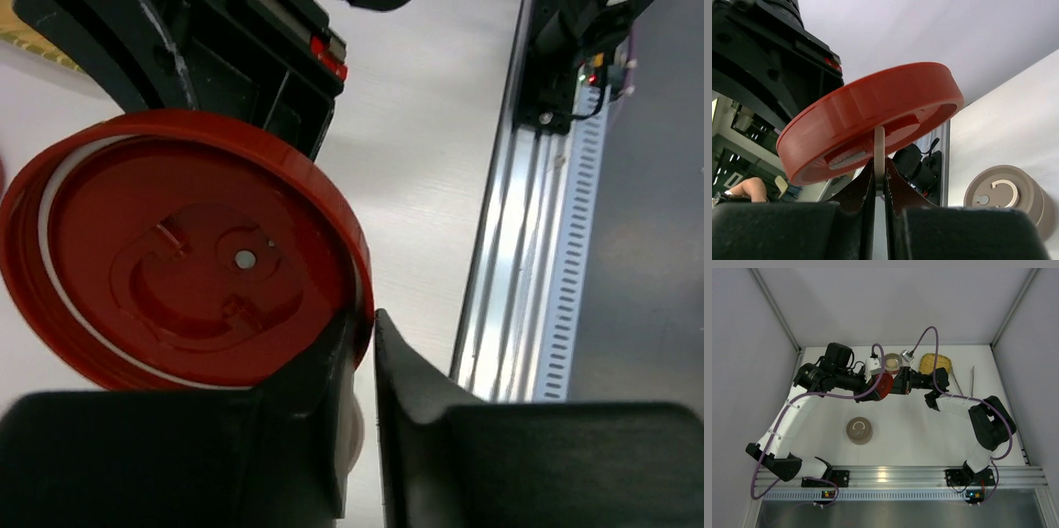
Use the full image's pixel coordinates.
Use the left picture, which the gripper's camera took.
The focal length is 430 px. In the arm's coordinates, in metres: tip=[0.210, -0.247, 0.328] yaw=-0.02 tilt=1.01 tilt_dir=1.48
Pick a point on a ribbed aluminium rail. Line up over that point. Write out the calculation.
Ribbed aluminium rail: pixel (517, 275)
Going straight down, the gripper lands at: (360, 319)
Gap right in the image ≈ 0.213 m
Gap up in the image ≈ 0.054 m
Image right, in the arm's axes = (cos(yaw), sin(yaw)) = (cos(-0.02), sin(-0.02)) = (1.000, -0.020)
Image up, in the arm's axes = (-sin(yaw), cos(yaw)) = (0.020, 1.000)
Move = gap right × image right + gap up × image up = 0.213 × (1.000, -0.020) + 0.054 × (0.020, 1.000) = (0.214, 0.050) m
Target = tip + move = (0.210, -0.247) + (0.214, 0.050) = (0.424, -0.197) m
Length of the move = √(0.214² + 0.050²) = 0.220 m
Already lined up (within 0.02 m)? 0.220 ≥ 0.02, so no
